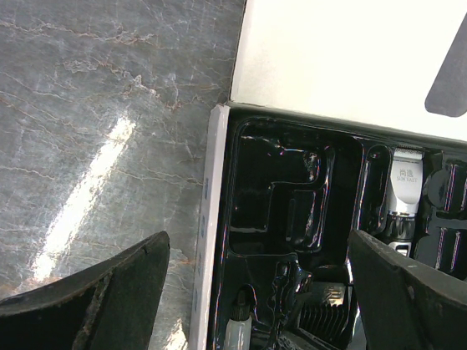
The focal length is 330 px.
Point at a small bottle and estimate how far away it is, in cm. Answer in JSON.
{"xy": [239, 324], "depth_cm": 24.6}
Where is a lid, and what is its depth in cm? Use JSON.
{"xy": [430, 67], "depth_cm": 22.9}
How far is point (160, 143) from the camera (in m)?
0.258
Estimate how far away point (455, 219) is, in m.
0.303
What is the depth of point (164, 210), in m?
0.267
